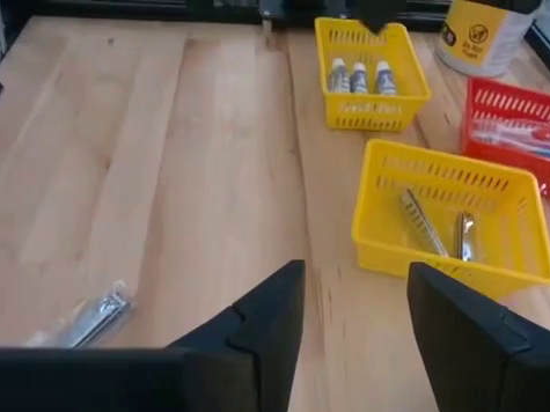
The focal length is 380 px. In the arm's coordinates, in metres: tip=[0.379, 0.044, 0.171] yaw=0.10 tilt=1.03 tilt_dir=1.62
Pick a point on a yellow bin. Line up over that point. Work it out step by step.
Yellow bin: at (454, 220)
Going straight down, the gripper lands at: (317, 405)
Error right in the image ~ 0.127 m
Error up in the image ~ 0.163 m
Image right, in the arm's axes = (cos(yaw), sin(yaw)) = (cos(0.10), sin(0.10)) = (0.995, 0.100)
Image up, in the arm's axes = (-sin(yaw), cos(yaw)) = (-0.100, 0.995)
Move = error right * image right + error up * image up = 0.127 * (0.995, 0.100) + 0.163 * (-0.100, 0.995) = (0.110, 0.175) m
Target = tip + move = (0.379, 0.044) + (0.110, 0.175) = (0.489, 0.219) m
Length of the move = sqrt(0.110**2 + 0.175**2) = 0.207 m
Lined up before moving (within 0.02 m)? 0.207 >= 0.02, so no
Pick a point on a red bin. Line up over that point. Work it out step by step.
Red bin: at (537, 137)
Going straight down, the gripper lands at: (317, 405)
Error right in the image ~ 0.221 m
Error up in the image ~ 0.251 m
Image right, in the arm's axes = (cos(yaw), sin(yaw)) = (cos(0.10), sin(0.10)) = (0.995, 0.100)
Image up, in the arm's axes = (-sin(yaw), cos(yaw)) = (-0.100, 0.995)
Move = error right * image right + error up * image up = 0.221 * (0.995, 0.100) + 0.251 * (-0.100, 0.995) = (0.195, 0.272) m
Target = tip + move = (0.379, 0.044) + (0.195, 0.272) = (0.574, 0.316) m
Length of the move = sqrt(0.195**2 + 0.272**2) = 0.335 m
Lined up before moving (within 0.02 m)? 0.335 >= 0.02, so no
